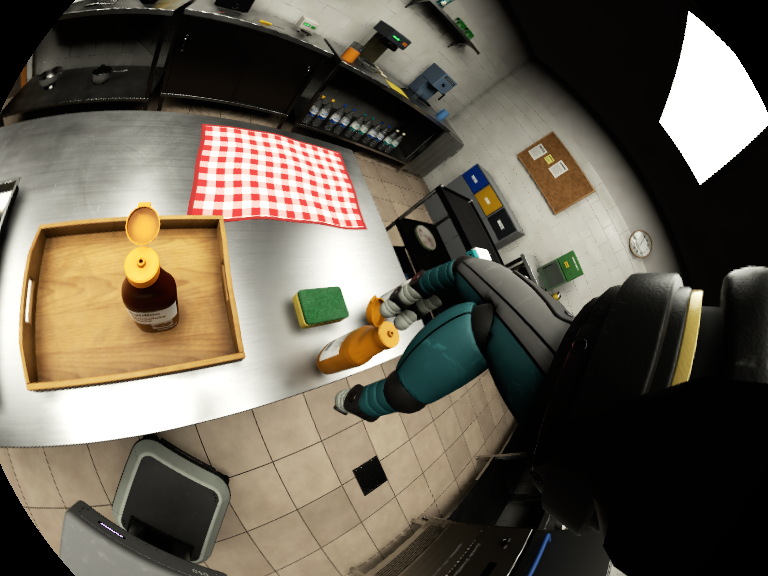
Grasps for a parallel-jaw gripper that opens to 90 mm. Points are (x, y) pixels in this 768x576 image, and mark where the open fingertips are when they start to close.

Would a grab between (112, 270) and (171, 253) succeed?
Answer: Yes

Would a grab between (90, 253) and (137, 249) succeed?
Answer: No

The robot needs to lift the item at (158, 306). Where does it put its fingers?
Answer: [[116, 268], [169, 250]]

